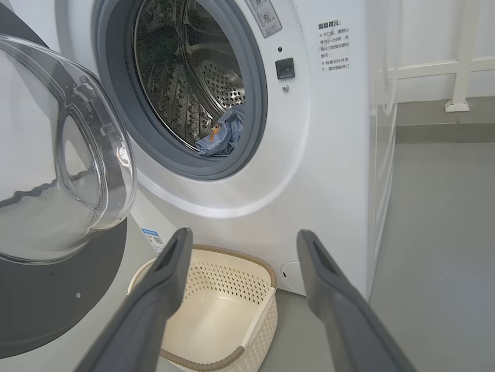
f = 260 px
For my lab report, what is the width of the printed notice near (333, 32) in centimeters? 2.8 centimeters
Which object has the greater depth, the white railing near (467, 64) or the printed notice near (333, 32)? the white railing
